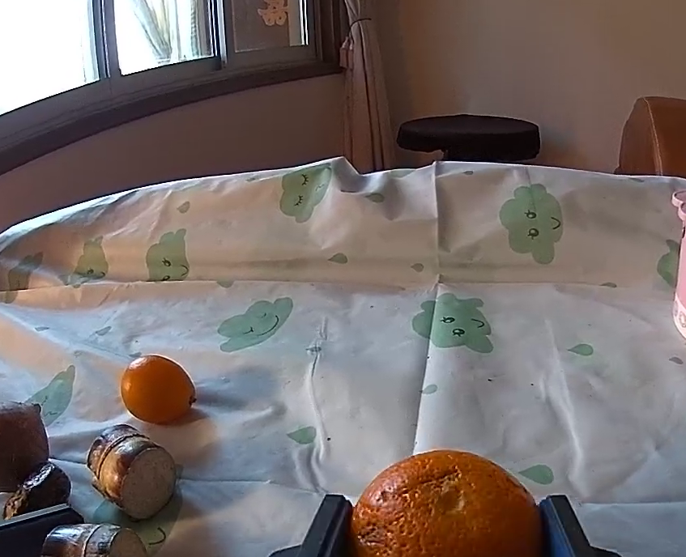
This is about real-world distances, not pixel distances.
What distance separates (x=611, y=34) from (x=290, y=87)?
56.29 inches

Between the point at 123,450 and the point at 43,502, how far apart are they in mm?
46

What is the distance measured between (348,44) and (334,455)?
2.304 metres

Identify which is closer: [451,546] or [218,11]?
[451,546]

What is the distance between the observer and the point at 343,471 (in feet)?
0.619

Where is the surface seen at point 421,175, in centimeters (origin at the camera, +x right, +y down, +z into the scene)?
(5.8, -8.1, 37.9)

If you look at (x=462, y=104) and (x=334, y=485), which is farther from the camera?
(x=462, y=104)

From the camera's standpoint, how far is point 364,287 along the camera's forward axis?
1.106 ft

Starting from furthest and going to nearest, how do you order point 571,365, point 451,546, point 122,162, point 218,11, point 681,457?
point 218,11, point 122,162, point 571,365, point 681,457, point 451,546

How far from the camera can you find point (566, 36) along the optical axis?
76.97 inches

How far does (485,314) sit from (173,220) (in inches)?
10.69

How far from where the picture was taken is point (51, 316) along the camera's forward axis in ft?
1.199

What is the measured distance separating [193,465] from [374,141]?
7.366ft

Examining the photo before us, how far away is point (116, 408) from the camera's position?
0.253m

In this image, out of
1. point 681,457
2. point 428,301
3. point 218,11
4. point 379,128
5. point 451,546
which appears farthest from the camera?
point 379,128

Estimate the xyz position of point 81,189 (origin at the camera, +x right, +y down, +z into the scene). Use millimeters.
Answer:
(-767, -287, 1297)

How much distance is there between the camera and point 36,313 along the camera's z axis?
37.4 centimetres

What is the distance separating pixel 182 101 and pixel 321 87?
2.577 ft

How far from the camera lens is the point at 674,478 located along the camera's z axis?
15.6cm

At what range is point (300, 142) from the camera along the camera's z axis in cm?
211.9

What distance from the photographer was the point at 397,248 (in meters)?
0.342

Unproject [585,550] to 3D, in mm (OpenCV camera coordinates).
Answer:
(44, 50, 74)

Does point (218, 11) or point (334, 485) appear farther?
point (218, 11)
